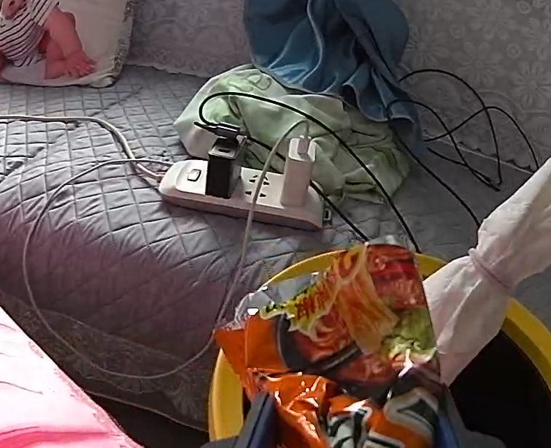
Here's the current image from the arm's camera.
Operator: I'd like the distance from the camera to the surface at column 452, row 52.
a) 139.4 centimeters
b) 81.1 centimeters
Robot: b) 81.1 centimeters
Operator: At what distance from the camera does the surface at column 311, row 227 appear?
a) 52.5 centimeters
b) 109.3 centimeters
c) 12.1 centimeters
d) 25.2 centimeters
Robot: a) 52.5 centimeters
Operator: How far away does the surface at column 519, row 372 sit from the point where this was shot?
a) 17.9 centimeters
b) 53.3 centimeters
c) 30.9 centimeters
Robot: c) 30.9 centimeters
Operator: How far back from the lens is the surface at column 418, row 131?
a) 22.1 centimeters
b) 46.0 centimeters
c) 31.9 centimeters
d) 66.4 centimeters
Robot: d) 66.4 centimeters
